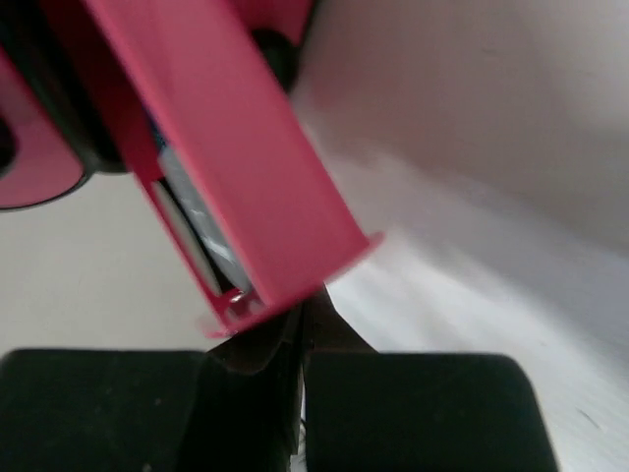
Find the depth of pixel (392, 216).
19.6 cm
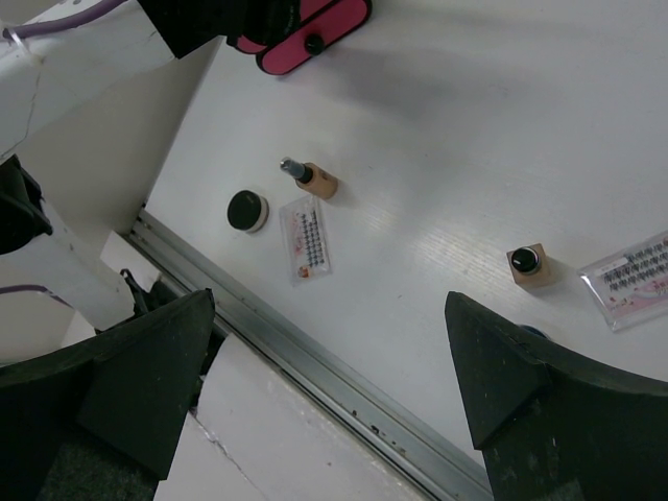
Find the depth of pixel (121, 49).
30.5 cm
